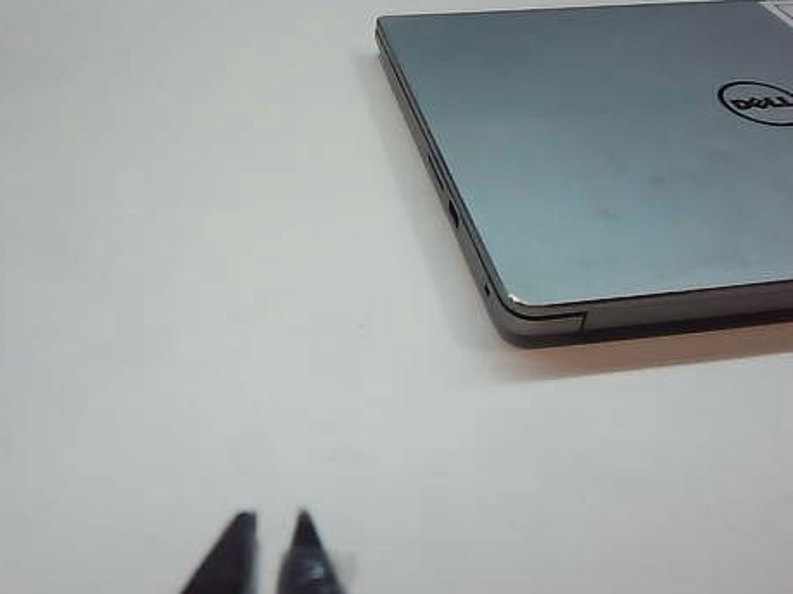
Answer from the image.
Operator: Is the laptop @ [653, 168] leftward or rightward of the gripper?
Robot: Right
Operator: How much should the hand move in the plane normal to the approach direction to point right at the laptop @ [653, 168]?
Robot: Right: 13.3 centimeters / down: 5.8 centimeters
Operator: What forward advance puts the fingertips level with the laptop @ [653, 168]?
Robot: ~23.7 centimeters
